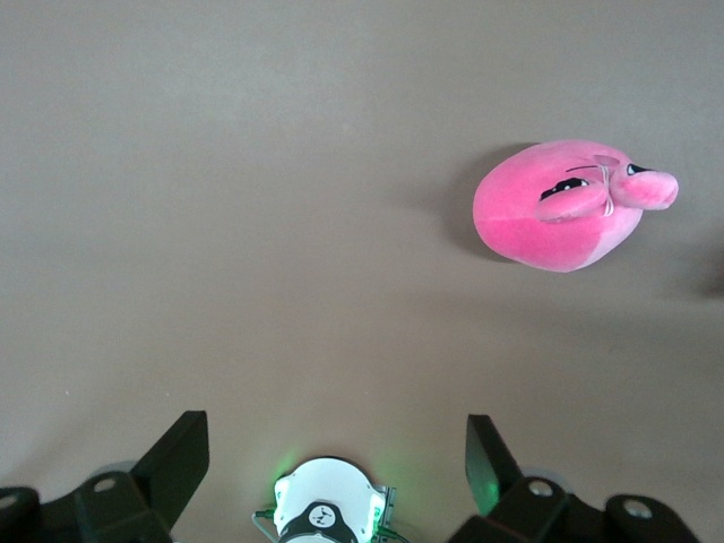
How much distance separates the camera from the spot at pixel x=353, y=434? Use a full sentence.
The spot at pixel x=353, y=434 lies at roughly 68 centimeters from the camera.
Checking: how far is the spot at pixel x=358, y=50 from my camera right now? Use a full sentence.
From the viewpoint of this photo, the spot at pixel x=358, y=50 is 53 centimeters away.
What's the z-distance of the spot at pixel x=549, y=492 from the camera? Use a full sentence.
The spot at pixel x=549, y=492 lies at roughly 10 centimeters from the camera.
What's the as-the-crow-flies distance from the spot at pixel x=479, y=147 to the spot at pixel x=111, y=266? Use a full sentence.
A straight line from the spot at pixel x=479, y=147 to the spot at pixel x=111, y=266 would be 54 centimeters long.
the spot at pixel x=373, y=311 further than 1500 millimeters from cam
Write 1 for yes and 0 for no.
0
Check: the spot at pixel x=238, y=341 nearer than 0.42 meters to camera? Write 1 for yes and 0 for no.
0
